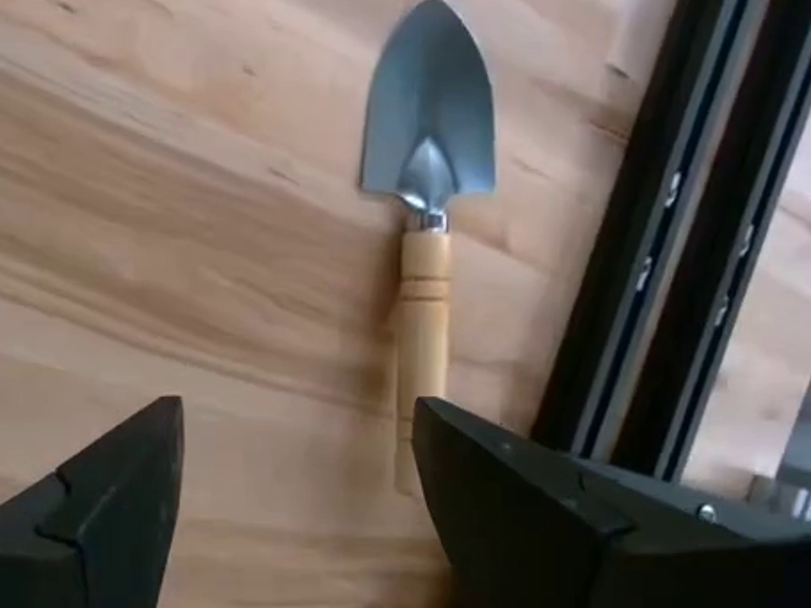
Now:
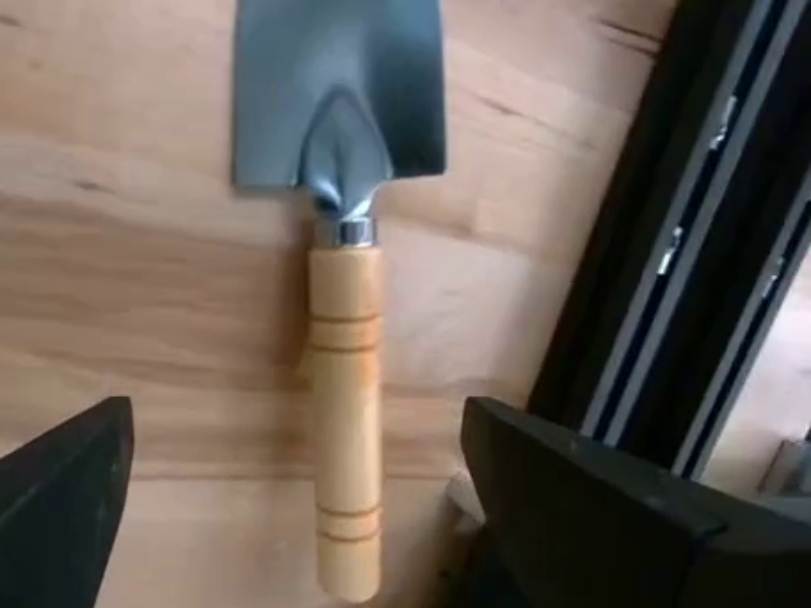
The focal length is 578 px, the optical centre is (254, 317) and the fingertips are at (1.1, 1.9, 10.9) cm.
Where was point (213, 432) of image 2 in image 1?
[324, 361]
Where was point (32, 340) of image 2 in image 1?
[228, 268]
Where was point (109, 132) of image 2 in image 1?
[291, 142]
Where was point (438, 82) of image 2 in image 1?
[490, 134]
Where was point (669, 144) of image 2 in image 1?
[638, 202]
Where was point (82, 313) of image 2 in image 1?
[259, 255]
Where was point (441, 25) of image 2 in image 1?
[493, 104]
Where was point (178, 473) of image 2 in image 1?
[297, 390]
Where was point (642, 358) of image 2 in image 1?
[629, 356]
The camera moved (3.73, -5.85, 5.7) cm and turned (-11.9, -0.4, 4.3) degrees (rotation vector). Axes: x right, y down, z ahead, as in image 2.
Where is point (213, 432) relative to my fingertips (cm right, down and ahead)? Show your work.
In image 1: (324, 361)
Lens distortion: small
With the camera's turn undone = (324, 361) rotated by (11.9, 0.4, -4.3) degrees = (327, 235)
Parallax in y = 235 - 432 = -197 px
Pixels from centre = 235 - 317 = -82 px
Depth = (focal length · move down - pixels from centre · move ahead) / parallax = (578 · (-5.85) - (-82) · 5.7) / (-197) = (-3381.3 - (-467.4)) / (-197) = -2913.9 / (-197) = 14.8 cm
Right of the camera = (x - centre x) · depth / focal length = (213 - 254) · 14.8 / 578 = -1.0 cm
Down from the camera = (y - centre y) · depth / focal length = (432 - 317) · 14.8 / 578 = 2.9 cm
From the fingertips = (right, down, depth) - fingertips = (-1.0, 2.9, 14.8) - (1.1, 1.9, 10.9) = (-2.1, 1.0, 3.9) cm
Would the fingertips close on that exact spot? no
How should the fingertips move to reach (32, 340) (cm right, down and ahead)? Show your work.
In image 1: (228, 268)
Lens distortion: small
With the camera's turn undone = (228, 268) rotated by (11.9, 0.4, -4.3) degrees = (223, 145)
Parallax in y = 145 - 340 = -195 px
Pixels from centre = 145 - 317 = -172 px
Depth = (focal length · move down - pixels from centre · move ahead) / parallax = (578 · (-5.85) - (-172) · 5.7) / (-195) = (-3381.3 - (-980.4)) / (-195) = -2400.9 / (-195) = 12.3 cm
Right of the camera = (x - centre x) · depth / focal length = (32 - 254) · 12.3 / 578 = -4.7 cm
Down from the camera = (y - centre y) · depth / focal length = (340 - 317) · 12.3 / 578 = 0.5 cm
From the fingertips = (right, down, depth) - fingertips = (-4.7, 0.5, 12.3) - (1.1, 1.9, 10.9) = (-5.8, -1.4, 1.4) cm
Would the fingertips close on that exact spot? no
